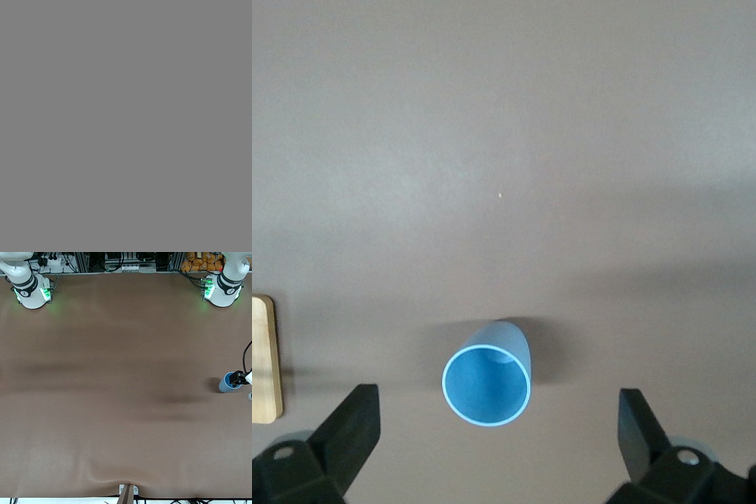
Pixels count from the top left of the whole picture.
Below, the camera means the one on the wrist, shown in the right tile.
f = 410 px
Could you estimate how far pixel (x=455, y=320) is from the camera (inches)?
~18.4 inches
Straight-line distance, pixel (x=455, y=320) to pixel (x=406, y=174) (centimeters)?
~17.2 centimeters
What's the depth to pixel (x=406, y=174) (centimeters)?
~44.7 centimeters
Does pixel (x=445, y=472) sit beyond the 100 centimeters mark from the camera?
No
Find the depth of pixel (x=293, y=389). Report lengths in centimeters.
~50.8 centimeters
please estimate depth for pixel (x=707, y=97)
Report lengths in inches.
~15.5 inches
